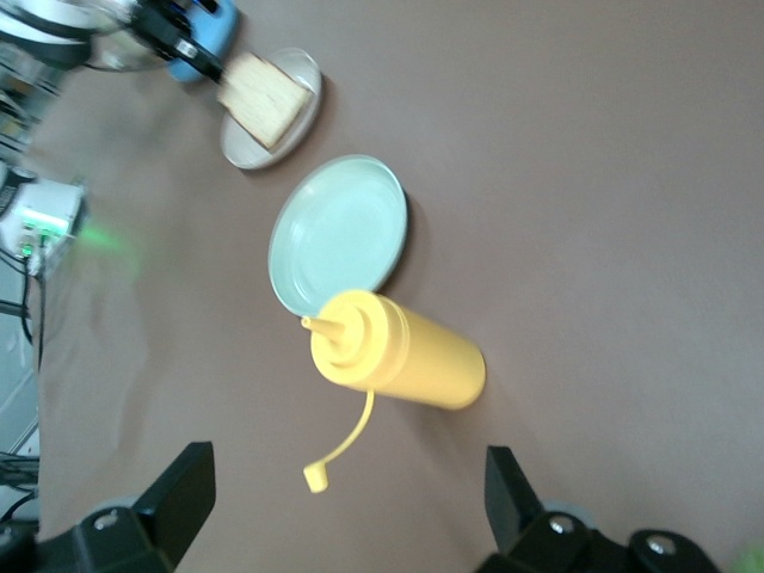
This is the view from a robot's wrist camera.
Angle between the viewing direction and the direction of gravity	39 degrees
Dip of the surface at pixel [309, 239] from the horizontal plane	3 degrees
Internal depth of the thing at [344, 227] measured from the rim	0.6 in
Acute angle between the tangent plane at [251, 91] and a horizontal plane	12 degrees
